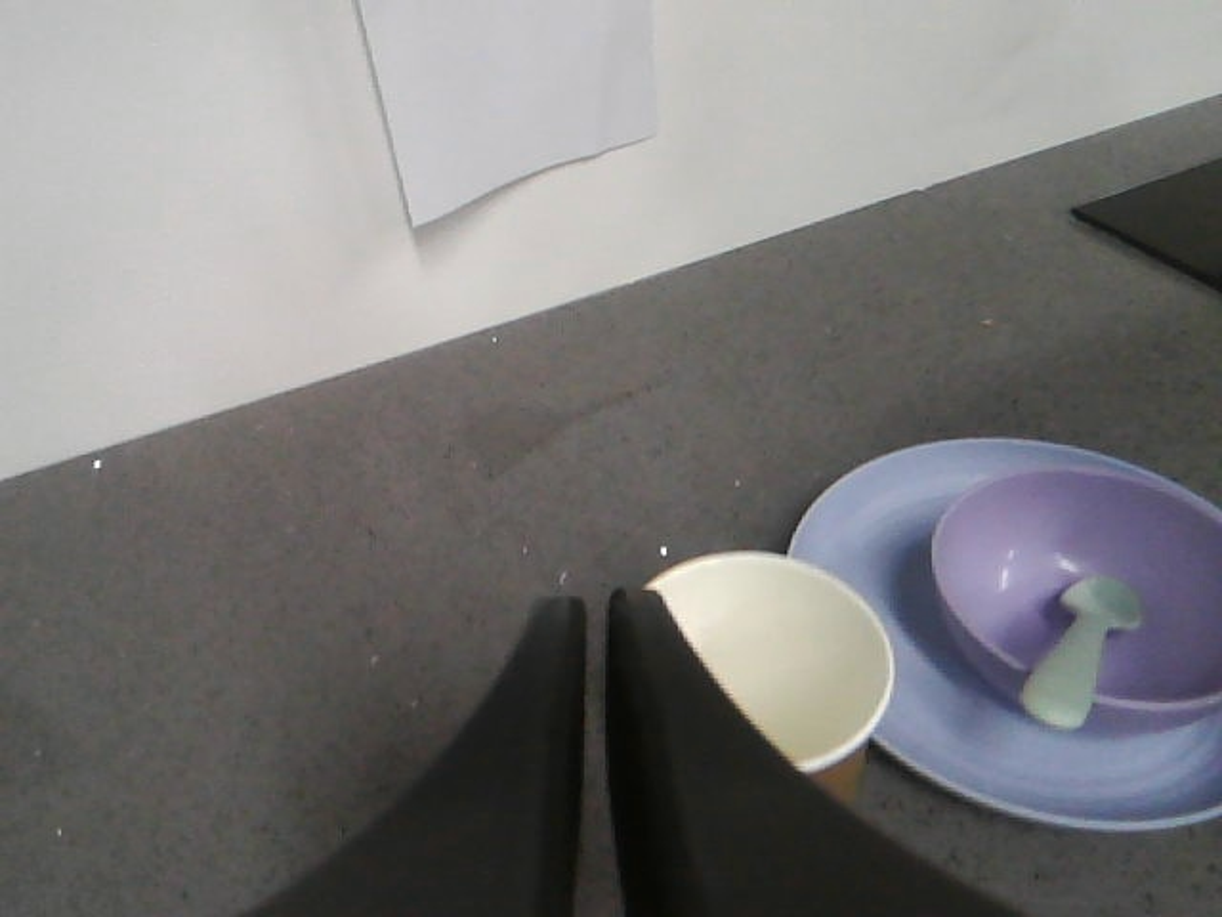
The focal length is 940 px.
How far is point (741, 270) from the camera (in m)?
0.731
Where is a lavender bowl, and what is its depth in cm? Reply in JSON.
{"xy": [1020, 535], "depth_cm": 46.5}
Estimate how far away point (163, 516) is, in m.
0.581
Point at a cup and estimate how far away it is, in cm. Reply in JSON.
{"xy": [783, 635], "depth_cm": 34.9}
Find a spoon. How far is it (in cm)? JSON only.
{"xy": [1058, 692], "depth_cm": 34.0}
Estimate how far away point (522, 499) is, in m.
0.559
